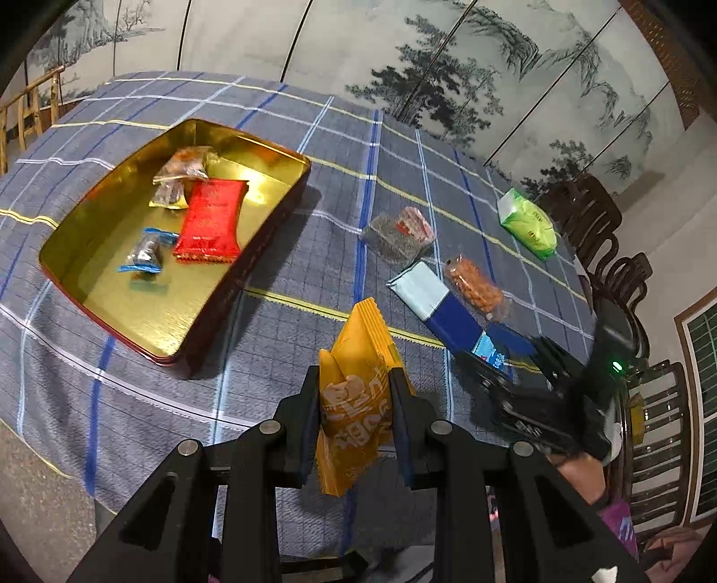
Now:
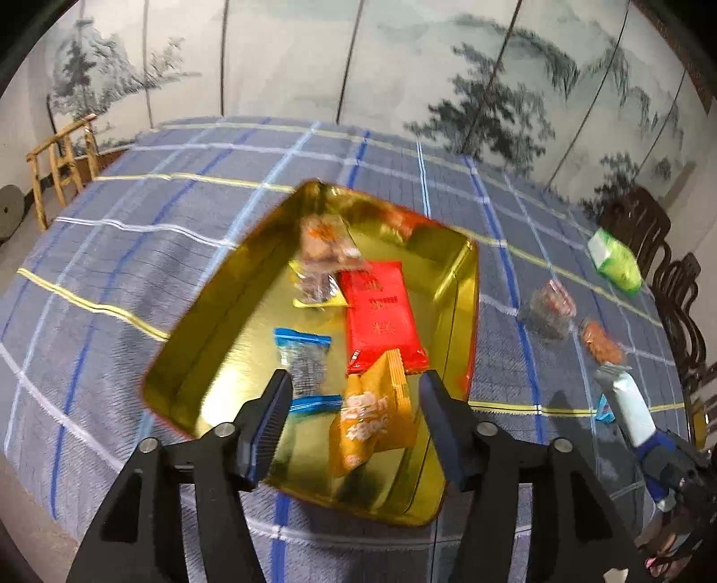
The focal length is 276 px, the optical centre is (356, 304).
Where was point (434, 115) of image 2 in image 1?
[376, 79]
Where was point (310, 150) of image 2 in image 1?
[221, 99]
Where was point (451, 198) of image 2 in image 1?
[336, 139]
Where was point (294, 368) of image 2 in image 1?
[135, 247]
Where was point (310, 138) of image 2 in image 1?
[227, 90]
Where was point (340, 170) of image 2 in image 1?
[239, 114]
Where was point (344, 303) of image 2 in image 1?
[186, 206]
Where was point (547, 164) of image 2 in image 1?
[490, 139]
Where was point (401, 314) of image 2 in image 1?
[226, 216]
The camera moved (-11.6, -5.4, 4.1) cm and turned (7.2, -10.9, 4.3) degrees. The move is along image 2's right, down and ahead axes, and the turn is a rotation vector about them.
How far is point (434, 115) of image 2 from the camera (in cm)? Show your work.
Same point in image 1: (376, 79)
Lens distortion: too large to triangulate
Depth by eye ≈ 80.9 cm
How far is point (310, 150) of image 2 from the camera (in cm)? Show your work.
Same point in image 1: (221, 99)
Lens distortion: too large to triangulate
Depth by eye ≈ 38.5 cm
